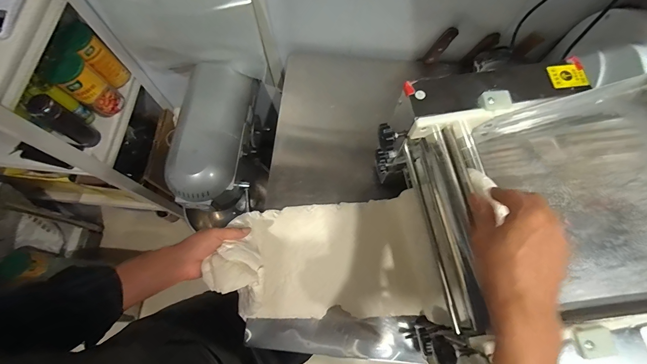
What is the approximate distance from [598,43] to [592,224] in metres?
0.490

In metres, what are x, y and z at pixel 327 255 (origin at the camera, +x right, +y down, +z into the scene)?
(0.010, 0.168, 0.710)

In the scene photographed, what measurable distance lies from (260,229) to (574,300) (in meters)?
0.572

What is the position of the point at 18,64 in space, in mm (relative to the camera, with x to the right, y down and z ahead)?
(-688, -265, 699)

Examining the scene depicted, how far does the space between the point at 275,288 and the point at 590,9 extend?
97.1 cm

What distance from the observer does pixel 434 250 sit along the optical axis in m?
0.558

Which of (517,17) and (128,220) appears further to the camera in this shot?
(128,220)

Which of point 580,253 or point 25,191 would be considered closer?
point 580,253

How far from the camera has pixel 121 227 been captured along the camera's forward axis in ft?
5.432

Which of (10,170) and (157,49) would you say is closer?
(157,49)

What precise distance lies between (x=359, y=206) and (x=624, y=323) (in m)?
0.478

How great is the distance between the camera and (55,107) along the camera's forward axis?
2.790 ft

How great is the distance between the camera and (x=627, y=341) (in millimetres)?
373

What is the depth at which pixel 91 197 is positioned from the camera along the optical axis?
1541 millimetres

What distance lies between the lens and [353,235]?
2.374 ft

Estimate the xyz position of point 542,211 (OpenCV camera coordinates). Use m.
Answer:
(0.224, 0.030, 0.318)

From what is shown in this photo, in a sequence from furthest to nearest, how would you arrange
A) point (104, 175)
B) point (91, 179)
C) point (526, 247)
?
point (91, 179), point (104, 175), point (526, 247)

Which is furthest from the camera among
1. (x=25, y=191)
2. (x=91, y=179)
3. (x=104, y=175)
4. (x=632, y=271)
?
(x=25, y=191)

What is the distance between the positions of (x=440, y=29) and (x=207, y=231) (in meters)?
0.772

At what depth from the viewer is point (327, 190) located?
83.5 centimetres

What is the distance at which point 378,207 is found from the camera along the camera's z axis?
73.8 centimetres

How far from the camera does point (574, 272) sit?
44.6 cm

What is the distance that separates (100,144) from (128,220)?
0.793m
